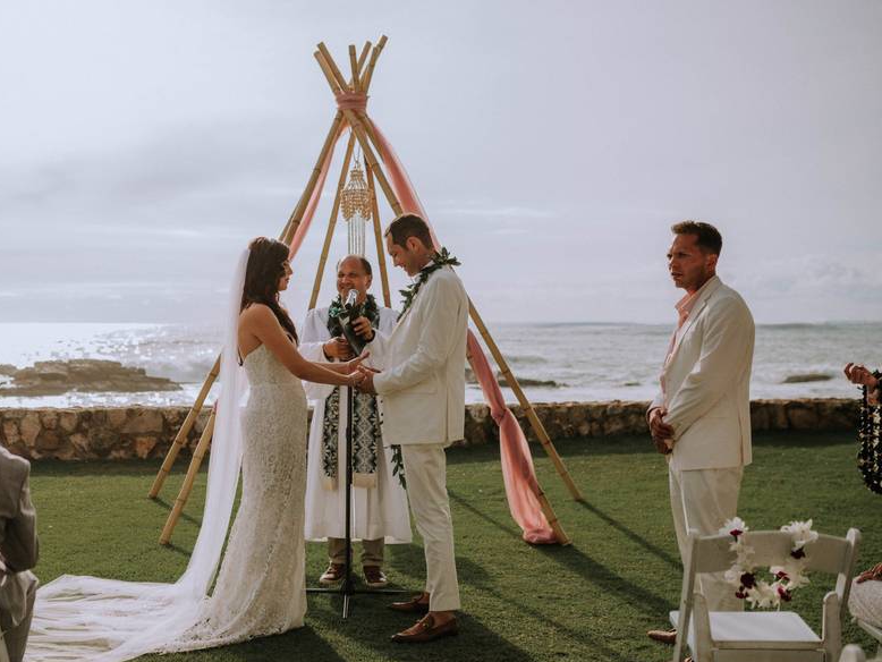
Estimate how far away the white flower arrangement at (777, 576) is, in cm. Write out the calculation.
Opposite edges: (720, 533), (818, 534)
Actual span parallel to the image plane: about 30.2 cm
Apparent span = sqrt((818 - 720)^2 + (534 - 533)^2) = 98 px
Focal length: about 870 px
Distance from the camera = focal length * actual span / apparent span = 870 * 30.2 / 98 = 268.1 cm
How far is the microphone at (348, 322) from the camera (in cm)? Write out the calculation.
Opposite edges: (348, 290), (358, 355)
Actual span parallel to the image plane: about 37.6 cm
Apparent span = sqrt((358 - 348)^2 + (355 - 290)^2) = 66 px
Distance from the camera = focal length * actual span / apparent span = 870 * 37.6 / 66 = 495.6 cm
